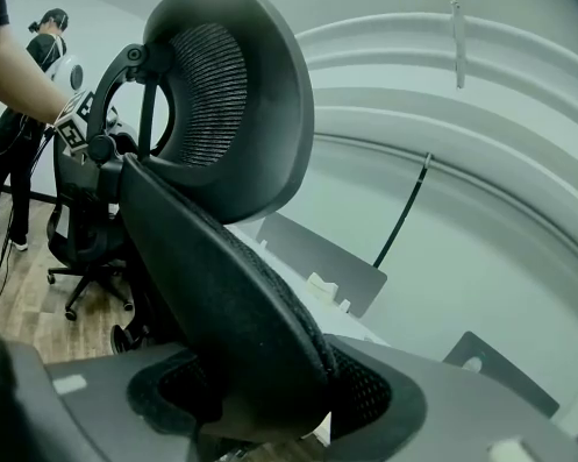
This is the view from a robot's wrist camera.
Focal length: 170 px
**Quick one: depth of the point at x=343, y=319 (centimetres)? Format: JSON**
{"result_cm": 66.7}

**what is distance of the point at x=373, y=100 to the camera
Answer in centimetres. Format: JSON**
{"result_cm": 97.4}

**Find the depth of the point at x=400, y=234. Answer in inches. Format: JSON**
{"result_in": 36.7}

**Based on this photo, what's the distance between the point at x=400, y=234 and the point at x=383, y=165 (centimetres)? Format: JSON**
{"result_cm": 47.0}

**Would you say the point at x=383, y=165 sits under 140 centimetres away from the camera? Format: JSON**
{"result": true}

